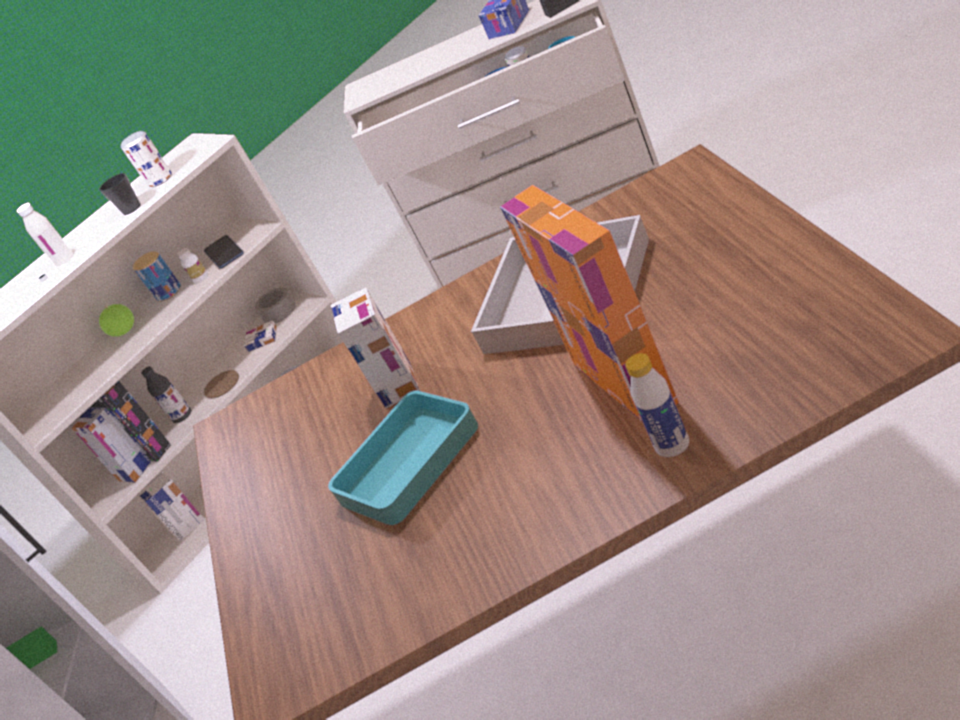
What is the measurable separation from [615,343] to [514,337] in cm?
33.5

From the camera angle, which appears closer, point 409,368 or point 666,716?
point 409,368

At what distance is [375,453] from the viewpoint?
1.629 meters

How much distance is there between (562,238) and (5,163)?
3.282m

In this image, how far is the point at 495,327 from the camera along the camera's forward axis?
1.679 meters

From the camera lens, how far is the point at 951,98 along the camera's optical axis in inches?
115.74

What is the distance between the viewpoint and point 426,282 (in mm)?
3330

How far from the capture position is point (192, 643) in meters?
2.531

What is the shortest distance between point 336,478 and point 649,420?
49.2 centimetres

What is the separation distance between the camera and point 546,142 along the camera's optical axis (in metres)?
2.622

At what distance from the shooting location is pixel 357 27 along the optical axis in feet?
16.335

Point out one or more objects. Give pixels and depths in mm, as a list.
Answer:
- box (374, 347): 1656 mm

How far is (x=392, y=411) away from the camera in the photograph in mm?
1645

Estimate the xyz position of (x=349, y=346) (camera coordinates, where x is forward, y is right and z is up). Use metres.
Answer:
(1.645, -0.200, 0.021)

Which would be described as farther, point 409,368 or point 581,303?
point 409,368

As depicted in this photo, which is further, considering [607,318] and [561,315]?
[561,315]

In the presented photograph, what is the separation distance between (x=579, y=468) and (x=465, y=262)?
4.698ft

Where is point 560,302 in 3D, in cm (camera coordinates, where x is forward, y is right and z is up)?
(146.2, 11.0, 7.8)
